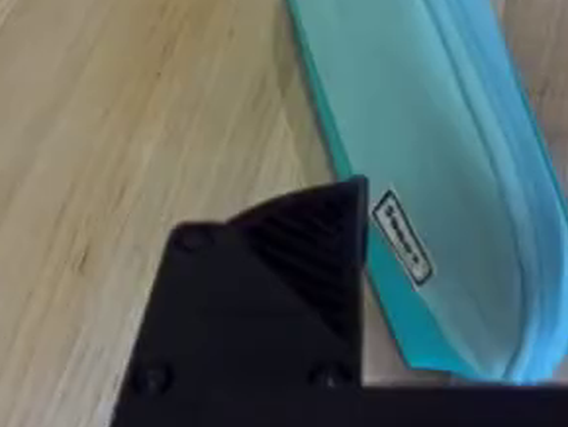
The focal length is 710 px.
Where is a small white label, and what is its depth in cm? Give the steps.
Pixel: (390, 218)
Edges: (380, 199), (425, 281)
Size in the image = √((425 - 380)² + (281 - 199)²) = 94 px
Physical size ≈ 3.4 cm
Depth = focal length · physical size / size in the image = 710 · 3.4 / 94 = 25.7 cm
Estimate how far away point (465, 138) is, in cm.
21.9
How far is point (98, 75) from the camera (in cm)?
32.0
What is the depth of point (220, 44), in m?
0.333
